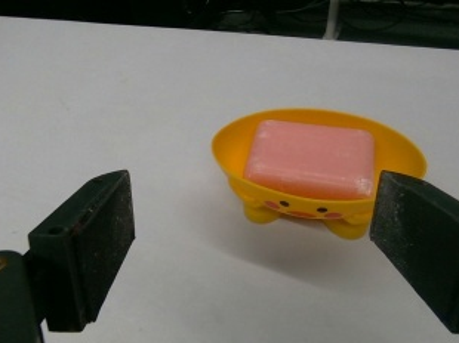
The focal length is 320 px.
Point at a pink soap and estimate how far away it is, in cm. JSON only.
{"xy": [310, 161], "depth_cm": 19.2}
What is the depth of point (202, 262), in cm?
22.0
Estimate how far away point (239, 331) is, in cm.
19.0
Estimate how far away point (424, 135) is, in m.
0.266
